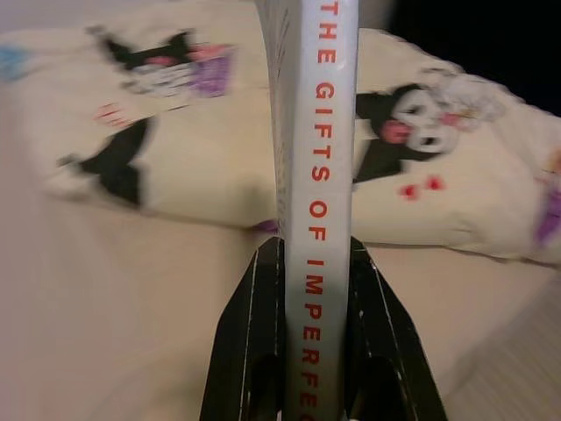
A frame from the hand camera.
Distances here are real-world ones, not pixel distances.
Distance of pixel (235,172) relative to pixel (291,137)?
14.2 inches

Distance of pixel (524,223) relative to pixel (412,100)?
8.4 inches

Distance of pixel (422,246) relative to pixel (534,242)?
5.1 inches

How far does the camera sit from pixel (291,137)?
2.8 inches

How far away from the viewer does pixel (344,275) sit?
2.7 inches

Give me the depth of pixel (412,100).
19.6 inches

